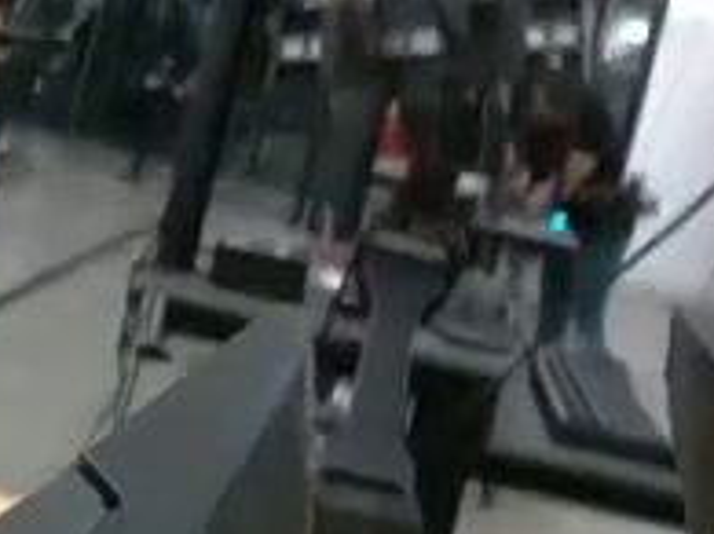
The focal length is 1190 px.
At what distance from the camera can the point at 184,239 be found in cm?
142.5

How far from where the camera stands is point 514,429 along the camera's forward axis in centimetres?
138.3

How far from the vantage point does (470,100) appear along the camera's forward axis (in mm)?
694

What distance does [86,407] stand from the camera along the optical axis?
3.985 metres

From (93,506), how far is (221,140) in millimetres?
1359

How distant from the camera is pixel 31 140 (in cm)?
604.7

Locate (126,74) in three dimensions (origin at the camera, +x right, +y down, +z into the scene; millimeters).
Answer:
(-1166, -979, 5956)

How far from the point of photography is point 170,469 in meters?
0.075

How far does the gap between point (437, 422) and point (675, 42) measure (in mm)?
4309

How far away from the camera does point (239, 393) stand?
3.44 inches

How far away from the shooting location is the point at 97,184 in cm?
644.4

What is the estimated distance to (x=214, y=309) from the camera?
1357 mm

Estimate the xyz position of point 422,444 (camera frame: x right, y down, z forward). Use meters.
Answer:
(0.073, 0.192, 1.330)

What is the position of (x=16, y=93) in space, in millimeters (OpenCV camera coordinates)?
(-1710, -880, 5921)
